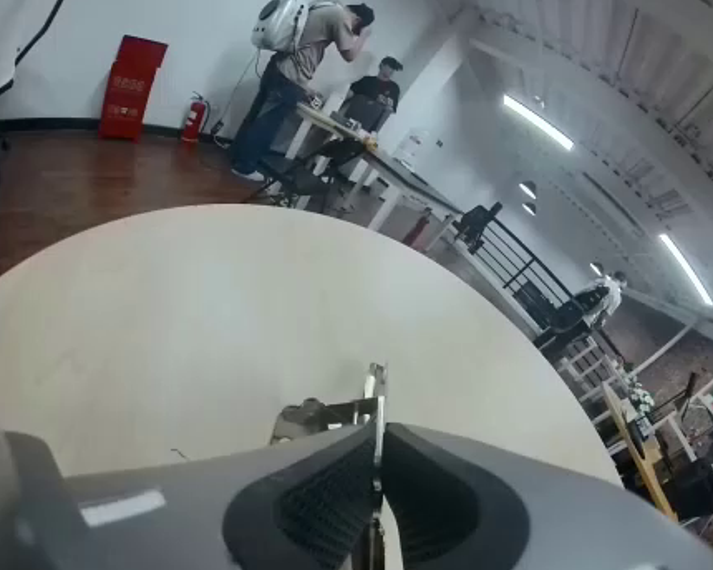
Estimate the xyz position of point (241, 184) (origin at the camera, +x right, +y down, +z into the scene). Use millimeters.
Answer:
(-786, -687, 1620)

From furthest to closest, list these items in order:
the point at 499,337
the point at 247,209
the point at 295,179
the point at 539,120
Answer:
the point at 539,120, the point at 295,179, the point at 499,337, the point at 247,209

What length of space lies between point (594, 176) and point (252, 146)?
3854 mm

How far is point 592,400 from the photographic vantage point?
2315 millimetres

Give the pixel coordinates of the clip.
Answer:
(375,385)

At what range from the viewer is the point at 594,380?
2.436 meters

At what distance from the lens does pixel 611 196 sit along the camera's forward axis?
2.243m

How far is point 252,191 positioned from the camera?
1624 millimetres

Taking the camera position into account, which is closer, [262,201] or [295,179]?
[295,179]

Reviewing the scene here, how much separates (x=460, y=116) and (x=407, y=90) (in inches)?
47.92

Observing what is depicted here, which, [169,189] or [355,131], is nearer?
[169,189]

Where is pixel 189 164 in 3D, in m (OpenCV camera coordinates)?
(-1.108, -0.809, 1.472)

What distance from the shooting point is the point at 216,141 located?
187.0 cm

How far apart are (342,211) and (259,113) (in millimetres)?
1062

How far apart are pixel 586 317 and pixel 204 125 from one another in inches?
141.65

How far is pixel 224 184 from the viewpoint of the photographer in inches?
59.28

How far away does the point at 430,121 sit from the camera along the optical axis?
10.215 feet

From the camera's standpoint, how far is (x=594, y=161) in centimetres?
219.0
